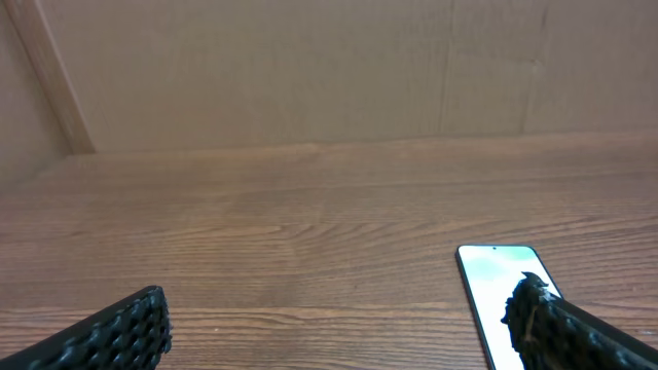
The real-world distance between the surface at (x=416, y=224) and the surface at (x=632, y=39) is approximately 48.4 cm.
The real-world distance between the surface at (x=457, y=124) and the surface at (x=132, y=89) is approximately 58.4 cm.
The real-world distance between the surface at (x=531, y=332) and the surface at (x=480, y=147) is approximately 53.0 cm.
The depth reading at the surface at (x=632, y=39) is 52.2 cm.
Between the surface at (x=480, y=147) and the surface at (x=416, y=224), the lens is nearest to the surface at (x=416, y=224).
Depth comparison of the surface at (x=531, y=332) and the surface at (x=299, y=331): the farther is the surface at (x=299, y=331).
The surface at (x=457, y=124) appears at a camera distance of 59.9 cm.
